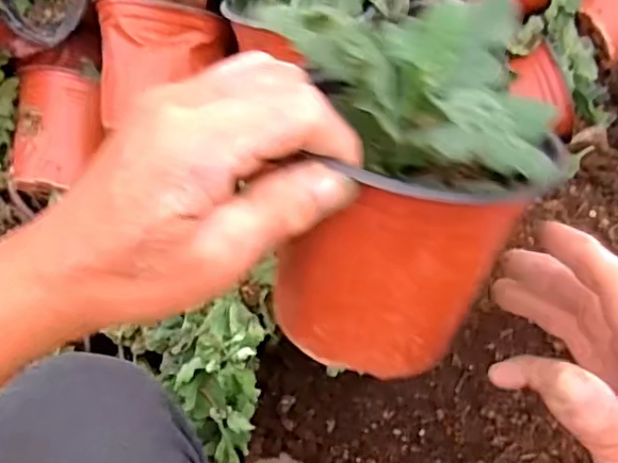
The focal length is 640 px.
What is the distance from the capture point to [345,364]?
312 mm

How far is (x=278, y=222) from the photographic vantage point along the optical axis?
236 mm

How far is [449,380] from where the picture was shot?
597mm

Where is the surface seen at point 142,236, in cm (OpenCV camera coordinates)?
(-5.6, 0.3, 21.8)

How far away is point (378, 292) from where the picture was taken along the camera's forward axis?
28.0 centimetres

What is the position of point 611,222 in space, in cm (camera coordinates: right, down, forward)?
(32.8, -0.6, 68.0)

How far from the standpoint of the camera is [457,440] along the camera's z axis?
595 millimetres

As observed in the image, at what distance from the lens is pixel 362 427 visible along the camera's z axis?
0.646 metres

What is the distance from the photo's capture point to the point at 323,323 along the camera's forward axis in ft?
0.997

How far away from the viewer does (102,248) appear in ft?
0.735

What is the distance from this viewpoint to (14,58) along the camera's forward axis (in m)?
0.700
